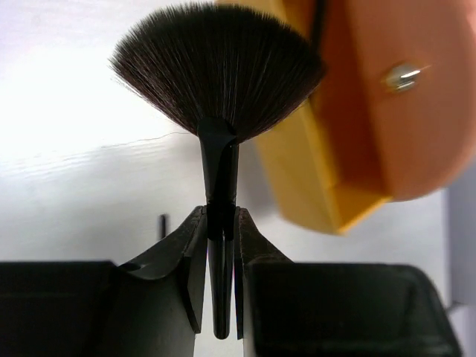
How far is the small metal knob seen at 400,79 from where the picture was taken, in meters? about 0.21 m
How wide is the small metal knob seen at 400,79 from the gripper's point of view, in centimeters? about 2 cm
